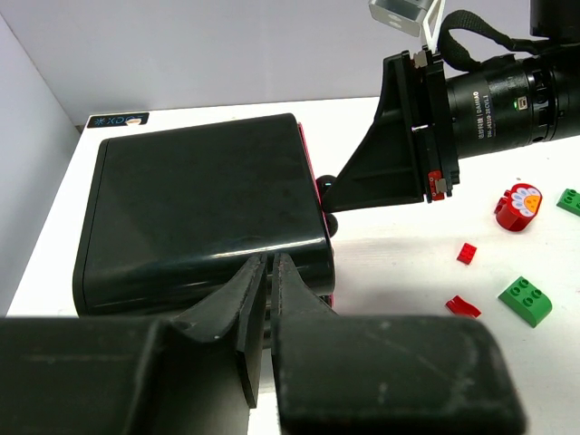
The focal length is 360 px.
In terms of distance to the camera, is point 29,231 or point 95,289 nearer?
point 95,289

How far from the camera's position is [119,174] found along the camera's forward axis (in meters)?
0.309

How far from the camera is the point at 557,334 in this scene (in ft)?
1.295

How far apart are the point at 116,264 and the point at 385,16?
262 millimetres

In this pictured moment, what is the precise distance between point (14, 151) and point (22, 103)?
0.268ft

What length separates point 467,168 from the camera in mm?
546

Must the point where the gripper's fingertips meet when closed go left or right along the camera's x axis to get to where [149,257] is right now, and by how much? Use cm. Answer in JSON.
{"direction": "left", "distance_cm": 9.2}

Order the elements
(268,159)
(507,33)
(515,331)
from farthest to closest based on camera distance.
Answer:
(507,33)
(515,331)
(268,159)

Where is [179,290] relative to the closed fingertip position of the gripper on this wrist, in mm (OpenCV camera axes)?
(-69, 33, 106)

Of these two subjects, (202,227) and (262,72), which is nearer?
(202,227)

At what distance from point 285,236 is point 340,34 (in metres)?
0.437

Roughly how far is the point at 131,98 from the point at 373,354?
27.69 inches

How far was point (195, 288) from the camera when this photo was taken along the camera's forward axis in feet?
0.842

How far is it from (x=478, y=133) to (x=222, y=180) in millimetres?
192

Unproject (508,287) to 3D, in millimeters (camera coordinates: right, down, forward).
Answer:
(263, 78, 411)

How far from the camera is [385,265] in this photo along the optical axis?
1.488 feet

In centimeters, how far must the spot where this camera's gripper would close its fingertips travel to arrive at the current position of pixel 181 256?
12.9

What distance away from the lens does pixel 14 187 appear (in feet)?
1.674

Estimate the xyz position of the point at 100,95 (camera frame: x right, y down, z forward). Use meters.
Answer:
(-0.325, -0.222, 0.626)

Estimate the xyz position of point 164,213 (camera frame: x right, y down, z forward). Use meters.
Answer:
(-0.094, -0.006, 0.282)

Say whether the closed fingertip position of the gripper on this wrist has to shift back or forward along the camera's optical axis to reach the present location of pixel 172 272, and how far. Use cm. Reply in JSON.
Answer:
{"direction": "forward", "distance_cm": 10.4}

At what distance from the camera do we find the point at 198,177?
303 mm

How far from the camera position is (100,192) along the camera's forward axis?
11.68 inches

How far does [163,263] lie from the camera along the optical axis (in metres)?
0.256

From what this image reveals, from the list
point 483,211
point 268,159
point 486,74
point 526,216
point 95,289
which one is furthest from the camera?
point 483,211

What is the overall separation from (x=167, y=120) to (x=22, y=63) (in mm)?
225

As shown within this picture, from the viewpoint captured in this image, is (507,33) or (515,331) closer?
(515,331)
